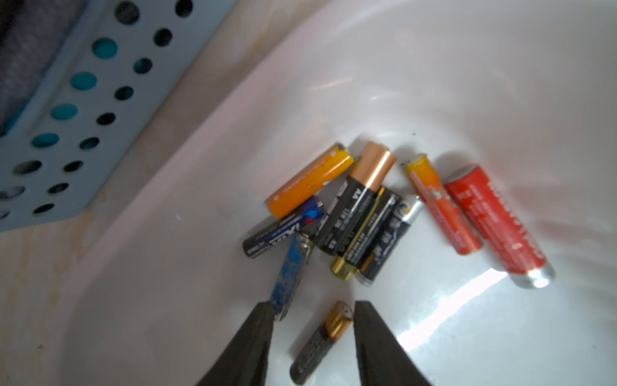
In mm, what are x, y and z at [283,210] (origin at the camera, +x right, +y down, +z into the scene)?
(-14, 9, 104)

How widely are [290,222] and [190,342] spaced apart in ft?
0.318

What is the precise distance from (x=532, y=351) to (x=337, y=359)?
87 mm

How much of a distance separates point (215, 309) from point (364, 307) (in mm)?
86

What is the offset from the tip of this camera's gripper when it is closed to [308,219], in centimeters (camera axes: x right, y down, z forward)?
(-0.2, -3.7, 0.8)

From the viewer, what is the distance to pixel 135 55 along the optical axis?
8.8 centimetres

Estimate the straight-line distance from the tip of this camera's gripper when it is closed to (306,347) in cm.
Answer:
3.0

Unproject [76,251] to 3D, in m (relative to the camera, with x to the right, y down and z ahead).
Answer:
(-0.152, 0.037, 0.139)

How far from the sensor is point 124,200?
0.130 meters

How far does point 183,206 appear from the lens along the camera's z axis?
0.401ft

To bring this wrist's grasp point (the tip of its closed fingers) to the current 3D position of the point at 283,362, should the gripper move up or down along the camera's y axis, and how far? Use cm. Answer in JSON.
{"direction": "down", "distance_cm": 3.6}

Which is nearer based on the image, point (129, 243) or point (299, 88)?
point (299, 88)

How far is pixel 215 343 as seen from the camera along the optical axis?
125 millimetres

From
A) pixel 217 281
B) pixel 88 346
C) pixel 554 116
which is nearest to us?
pixel 554 116

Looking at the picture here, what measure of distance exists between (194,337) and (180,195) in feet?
0.259

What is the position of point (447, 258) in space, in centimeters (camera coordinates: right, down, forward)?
(6.2, 2.9, 9.9)

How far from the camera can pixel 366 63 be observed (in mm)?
97

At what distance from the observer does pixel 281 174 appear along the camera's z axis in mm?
110

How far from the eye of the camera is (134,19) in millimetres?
79

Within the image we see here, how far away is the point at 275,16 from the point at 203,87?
5.0cm

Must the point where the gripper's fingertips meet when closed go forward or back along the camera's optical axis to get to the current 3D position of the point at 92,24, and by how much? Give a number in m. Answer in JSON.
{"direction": "back", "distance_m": 0.025}

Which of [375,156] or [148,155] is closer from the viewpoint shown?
[375,156]

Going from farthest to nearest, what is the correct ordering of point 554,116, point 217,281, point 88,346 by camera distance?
point 88,346 > point 217,281 > point 554,116

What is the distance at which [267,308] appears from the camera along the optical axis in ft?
0.294

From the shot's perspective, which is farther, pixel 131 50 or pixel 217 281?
pixel 217 281

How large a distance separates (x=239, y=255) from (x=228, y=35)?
0.351ft

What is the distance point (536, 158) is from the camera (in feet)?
0.291
